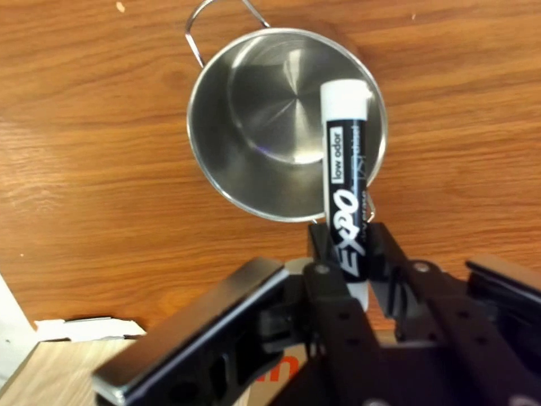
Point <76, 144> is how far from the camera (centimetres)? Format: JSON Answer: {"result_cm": 30.6}
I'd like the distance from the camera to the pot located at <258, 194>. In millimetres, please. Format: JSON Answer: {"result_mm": 243}
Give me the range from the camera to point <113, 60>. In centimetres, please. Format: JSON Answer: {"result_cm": 27.1}
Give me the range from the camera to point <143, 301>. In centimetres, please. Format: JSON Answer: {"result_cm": 37.6}
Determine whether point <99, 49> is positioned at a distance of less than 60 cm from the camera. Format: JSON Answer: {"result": true}
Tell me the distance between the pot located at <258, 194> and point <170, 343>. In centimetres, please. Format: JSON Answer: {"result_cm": 15.6}
